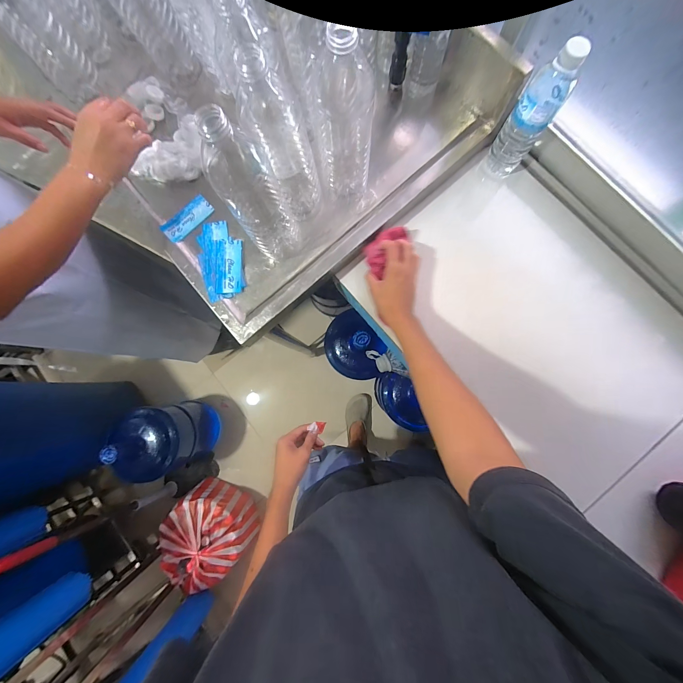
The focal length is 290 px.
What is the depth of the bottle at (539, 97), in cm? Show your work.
Endpoints: (583, 36), (492, 173)
Real size ≈ 26.7 cm
Apparent size = √((583 − 492)² + (173 − 36)²) = 164 px
Distance = focal length × real size / apparent size = 290 × 26.7 / 164 = 47.2 cm
